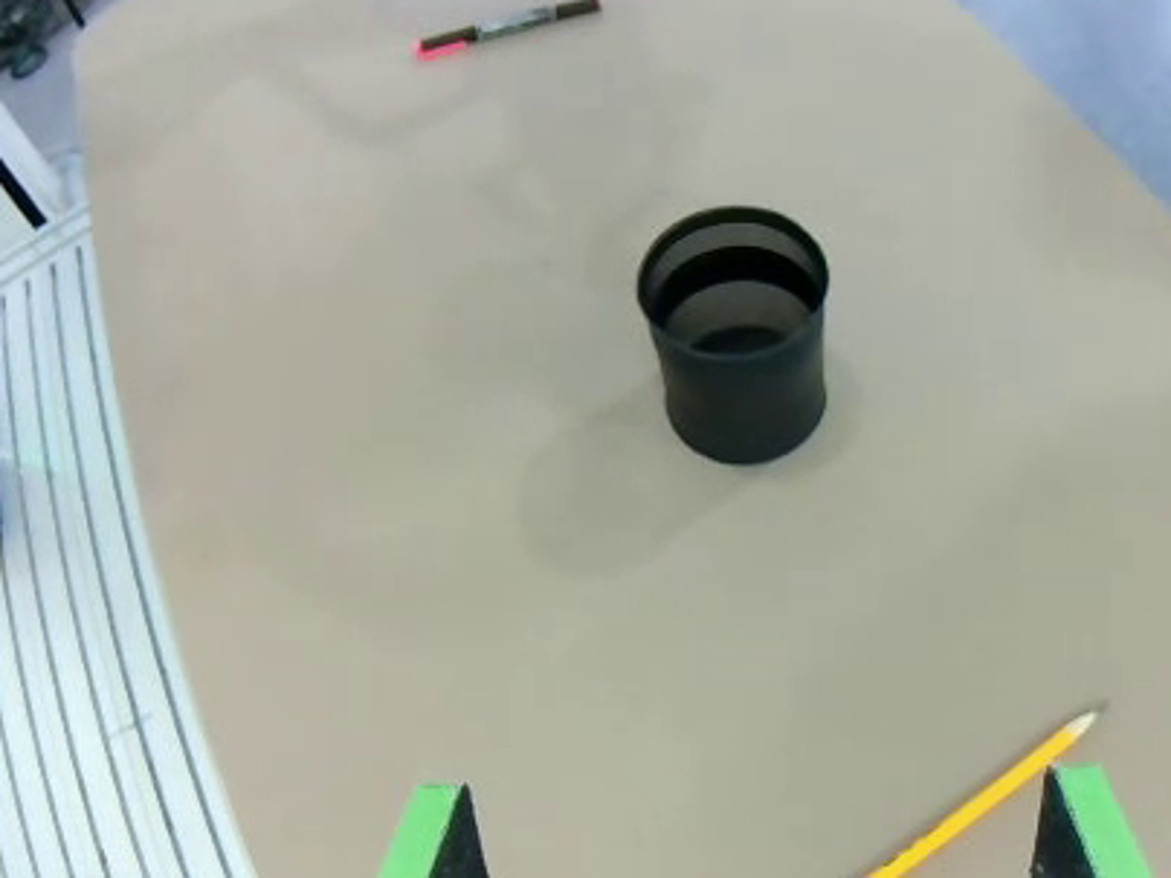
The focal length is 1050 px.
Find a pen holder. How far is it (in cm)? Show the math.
Location: (731, 282)
Opposite edges: (733, 210), (733, 462)
Size in pixels = 462 - 210 = 252 px
True size ≈ 12.1 cm
Depth = focal length * true size / size in pixels = 1050 * 12.1 / 252 = 50.4 cm
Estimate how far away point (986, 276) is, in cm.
55.8
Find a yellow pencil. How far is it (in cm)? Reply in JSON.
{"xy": [1073, 731], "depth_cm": 44.7}
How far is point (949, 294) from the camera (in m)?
0.554
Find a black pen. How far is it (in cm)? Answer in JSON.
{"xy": [436, 44], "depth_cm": 65.9}
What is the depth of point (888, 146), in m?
0.603
